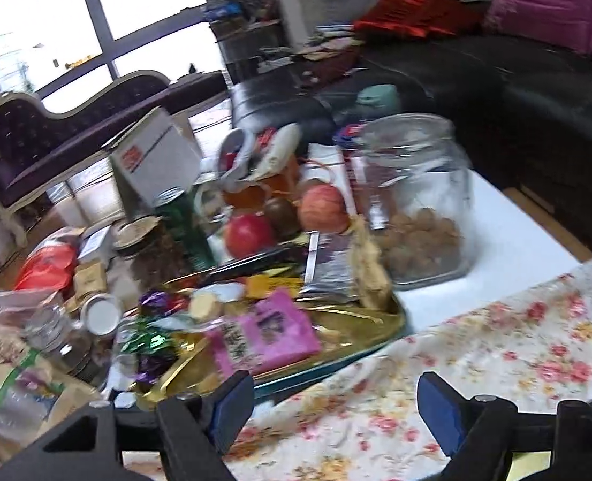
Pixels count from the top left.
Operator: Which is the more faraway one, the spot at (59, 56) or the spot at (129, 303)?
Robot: The spot at (59, 56).
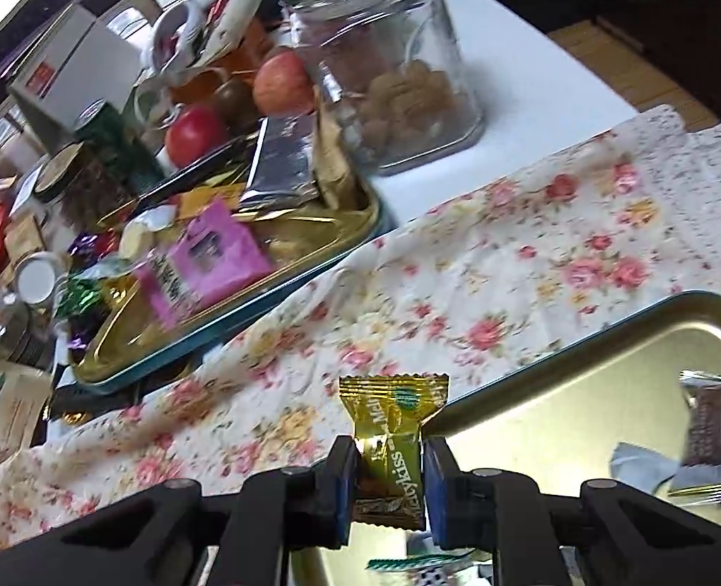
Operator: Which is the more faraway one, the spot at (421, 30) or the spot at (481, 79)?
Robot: The spot at (481, 79).
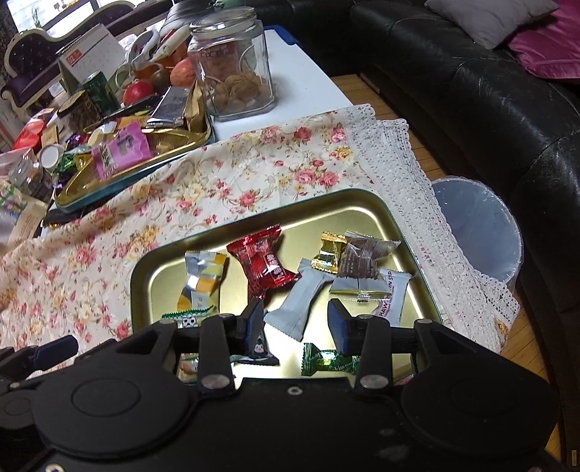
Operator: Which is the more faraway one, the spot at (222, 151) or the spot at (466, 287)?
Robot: The spot at (222, 151).
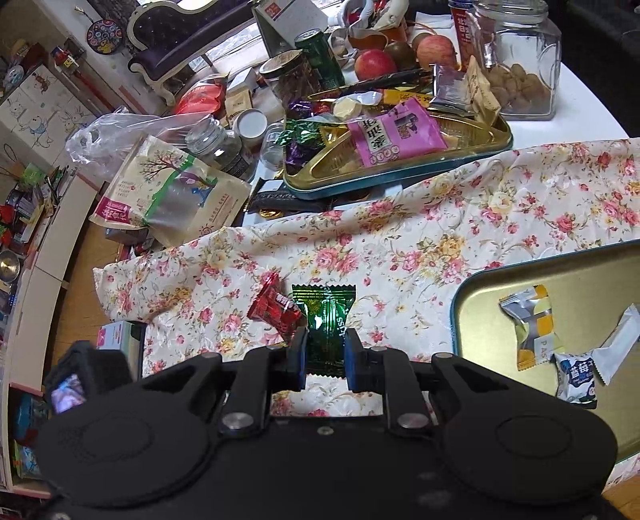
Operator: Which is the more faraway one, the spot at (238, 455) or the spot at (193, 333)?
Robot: The spot at (193, 333).
